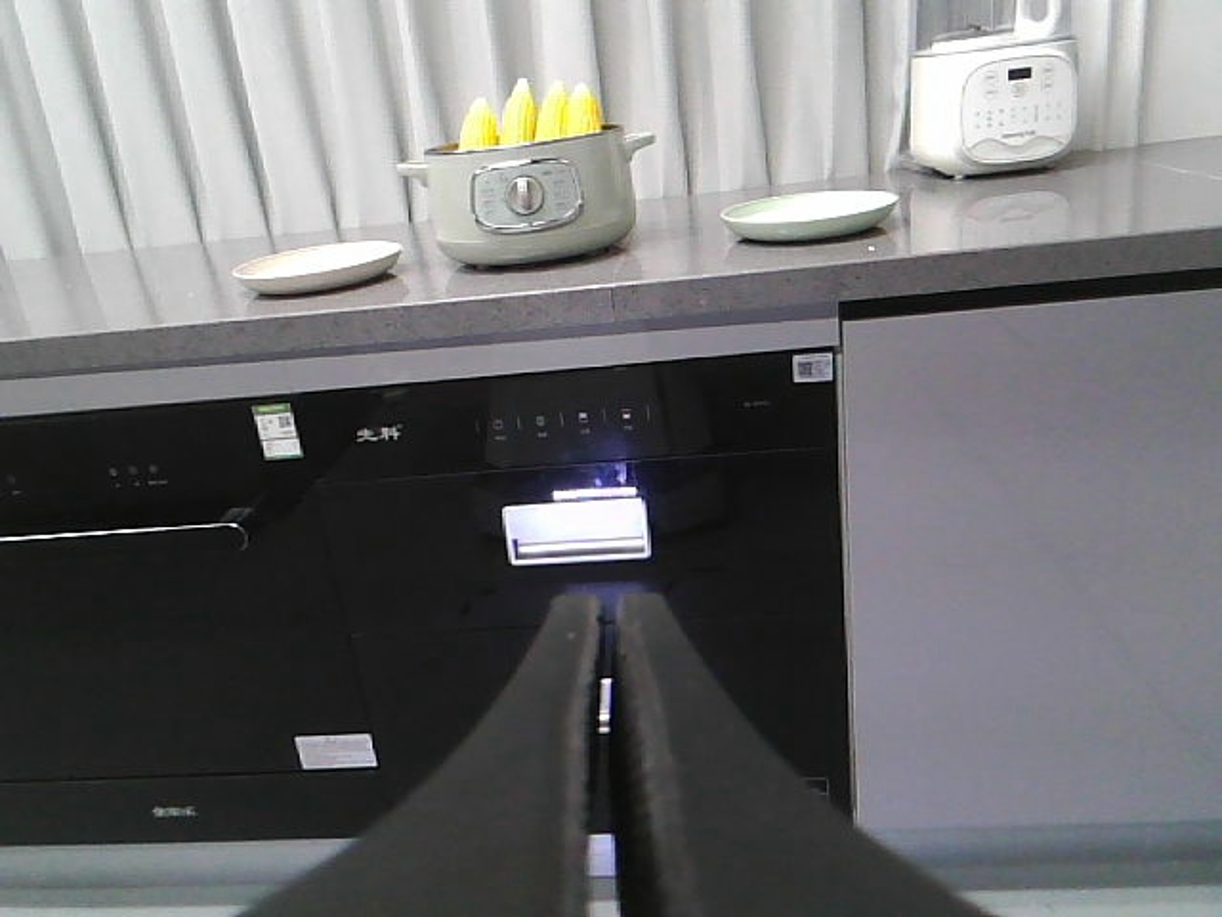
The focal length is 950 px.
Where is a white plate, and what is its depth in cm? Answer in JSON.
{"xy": [312, 276], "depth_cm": 105.4}
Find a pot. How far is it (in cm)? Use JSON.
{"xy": [548, 199], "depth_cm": 101.9}
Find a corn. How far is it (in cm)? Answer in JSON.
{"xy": [485, 128], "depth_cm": 115.6}
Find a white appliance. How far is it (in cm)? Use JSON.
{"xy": [995, 90], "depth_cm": 124.4}
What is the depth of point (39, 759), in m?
1.26
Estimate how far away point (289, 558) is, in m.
1.11
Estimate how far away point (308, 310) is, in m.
1.00
